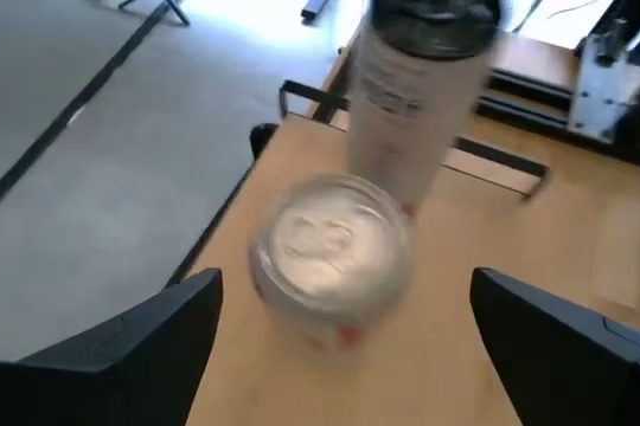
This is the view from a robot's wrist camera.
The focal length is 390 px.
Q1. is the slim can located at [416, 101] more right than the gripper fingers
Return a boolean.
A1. True

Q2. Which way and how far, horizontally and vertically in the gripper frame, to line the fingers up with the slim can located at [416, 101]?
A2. Right 3.2 cm, up 4.7 cm

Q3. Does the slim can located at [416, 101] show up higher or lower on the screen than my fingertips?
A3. Higher

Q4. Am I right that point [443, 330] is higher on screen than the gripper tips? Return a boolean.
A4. False

